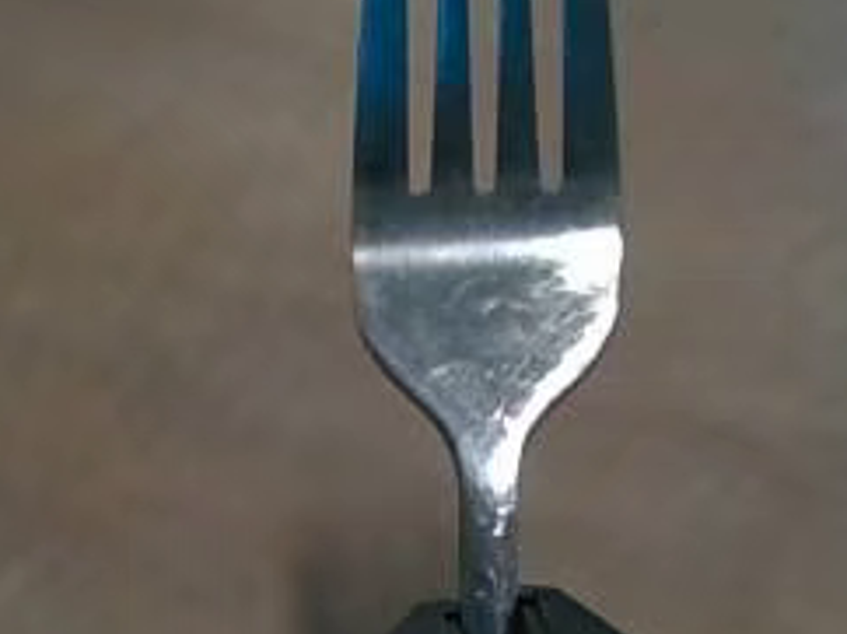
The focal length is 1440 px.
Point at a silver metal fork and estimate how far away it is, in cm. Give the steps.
Location: (484, 285)
Opposite edges: (355, 245), (621, 245)
Size in pixels = 621 - 355 = 266 px
Physical size ~ 2.1 cm
Depth = focal length * physical size / size in pixels = 1440 * 2.1 / 266 = 11.4 cm
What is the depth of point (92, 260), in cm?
21.6
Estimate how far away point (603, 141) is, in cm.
11.9
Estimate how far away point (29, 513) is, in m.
0.181
